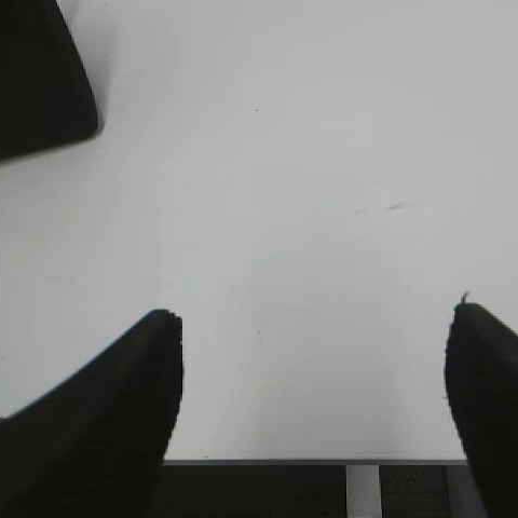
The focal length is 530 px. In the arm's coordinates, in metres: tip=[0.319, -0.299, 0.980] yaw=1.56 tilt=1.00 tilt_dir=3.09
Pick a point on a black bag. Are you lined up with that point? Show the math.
Black bag: pixel (24, 86)
Going straight down, the gripper lands at: (288, 487)
Gap right in the image: about -0.184 m
Gap up in the image: about 0.240 m
Image right, in the arm's axes = (cos(yaw), sin(yaw)) = (cos(1.56), sin(1.56)) = (0.011, 1.000)
Image up, in the arm's axes = (-sin(yaw), cos(yaw)) = (-1.000, 0.011)
Move = gap right * image right + gap up * image up = -0.184 * (0.011, 1.000) + 0.240 * (-1.000, 0.011) = (-0.242, -0.181) m
Goal = tip + move = (0.319, -0.299) + (-0.242, -0.181) = (0.077, -0.480) m
Length of the move = sqrt((-0.242)^2 + (-0.181)^2) = 0.302 m
Lined up (within 0.02 m)? 0.302 >= 0.02, so no
